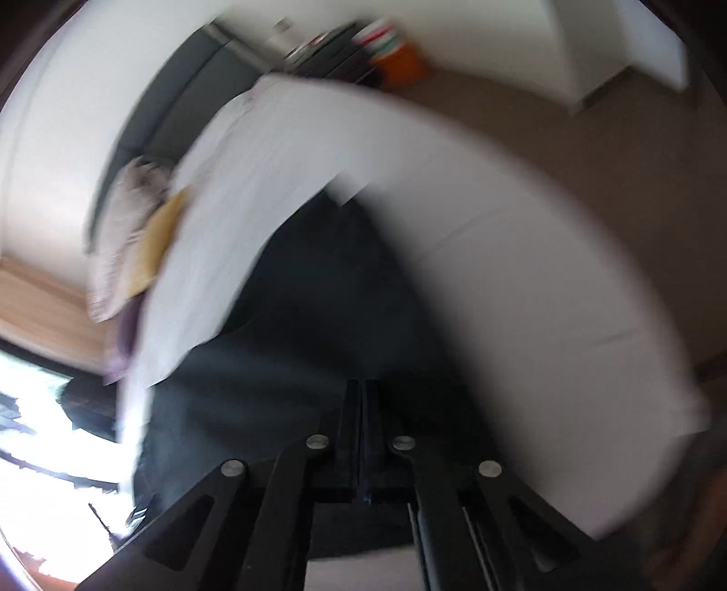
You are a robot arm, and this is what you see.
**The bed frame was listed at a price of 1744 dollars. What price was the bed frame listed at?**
The bed frame was listed at 1744 dollars.

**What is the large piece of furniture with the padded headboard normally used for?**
Sleeping or resting

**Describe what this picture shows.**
A tilted, slightly blurry view of a bedroom shows a dark cloth spread on white bedding, with pillows near a dark headboard and a black gripper in the foreground.

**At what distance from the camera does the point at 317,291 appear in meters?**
roughly 0.152 metres

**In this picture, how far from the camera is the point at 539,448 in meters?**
roughly 0.075 metres

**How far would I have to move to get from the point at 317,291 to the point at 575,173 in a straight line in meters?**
roughly 0.786 metres

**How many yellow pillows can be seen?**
Just one

